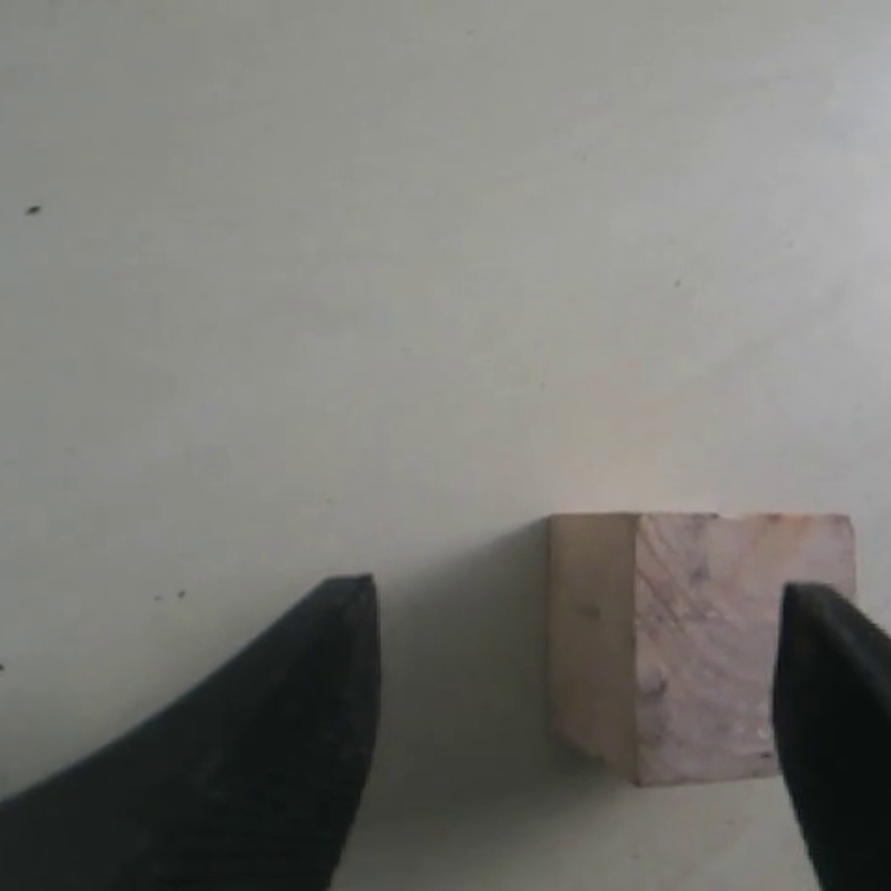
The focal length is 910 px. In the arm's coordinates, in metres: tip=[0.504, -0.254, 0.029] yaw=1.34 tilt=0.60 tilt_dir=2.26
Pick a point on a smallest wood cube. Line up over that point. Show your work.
Smallest wood cube: pixel (663, 598)
Going straight down, the gripper lands at: (480, 606)
Gap right in the picture ≈ 0.018 m
Gap up in the picture ≈ 0.004 m
Picture right, in the arm's axes = (cos(yaw), sin(yaw)) = (cos(1.34), sin(1.34)) = (0.229, 0.973)
Picture up, in the arm's axes = (-sin(yaw), cos(yaw)) = (-0.973, 0.229)
Move = gap right × picture right + gap up × picture up = 0.018 × (0.229, 0.973) + 0.004 × (-0.973, 0.229) = (0.000, 0.018) m
Target = tip + move = (0.504, -0.254) + (0.000, 0.018) = (0.504, -0.236) m
Distance to move = √(0.000² + 0.018²) = 0.018 m
Lined up already (within 0.02 m)? 0.018 < 0.02, so yes
